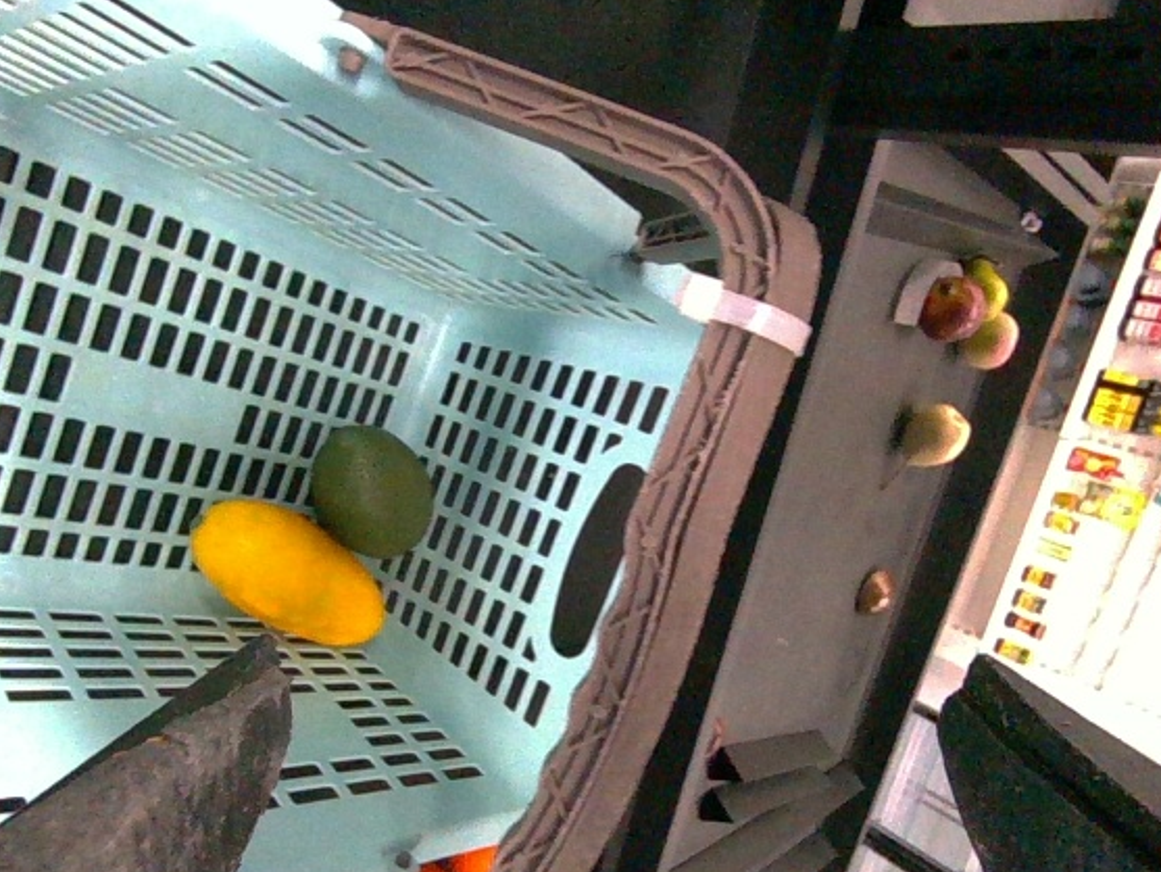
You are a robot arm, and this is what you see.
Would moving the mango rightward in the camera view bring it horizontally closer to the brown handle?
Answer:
Yes
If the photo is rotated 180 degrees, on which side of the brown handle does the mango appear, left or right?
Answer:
Right
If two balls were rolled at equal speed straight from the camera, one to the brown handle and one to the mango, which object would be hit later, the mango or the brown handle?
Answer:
The mango
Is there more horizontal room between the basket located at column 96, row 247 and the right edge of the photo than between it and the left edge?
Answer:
Yes
